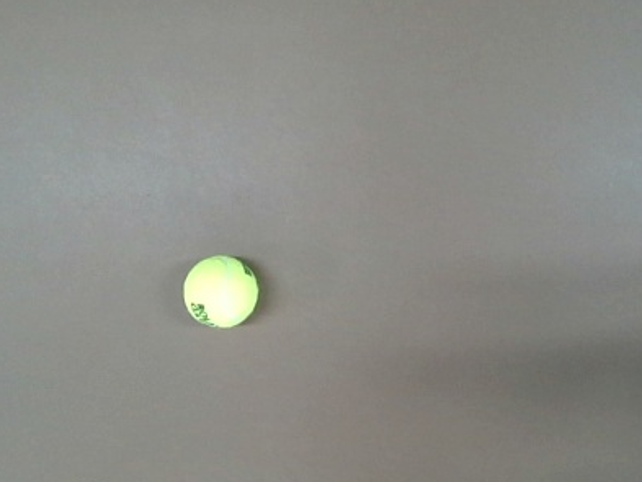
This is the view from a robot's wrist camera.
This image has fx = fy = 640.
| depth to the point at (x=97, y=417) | 0.643 meters. |
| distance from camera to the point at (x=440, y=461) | 0.631 meters. |
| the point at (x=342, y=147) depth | 0.622 meters. |
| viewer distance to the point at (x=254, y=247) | 0.629 meters. |
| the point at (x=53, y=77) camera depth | 0.630 meters. |
